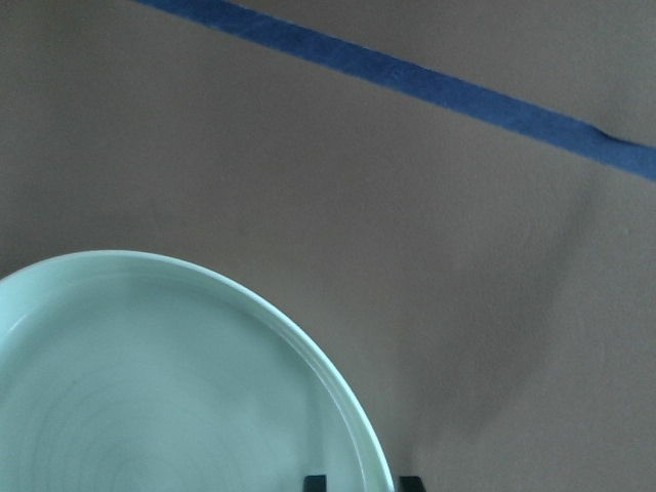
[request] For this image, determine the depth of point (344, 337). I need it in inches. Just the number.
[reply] 6.5
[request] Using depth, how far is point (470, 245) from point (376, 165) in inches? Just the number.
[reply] 1.6
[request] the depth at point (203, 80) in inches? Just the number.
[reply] 6.7
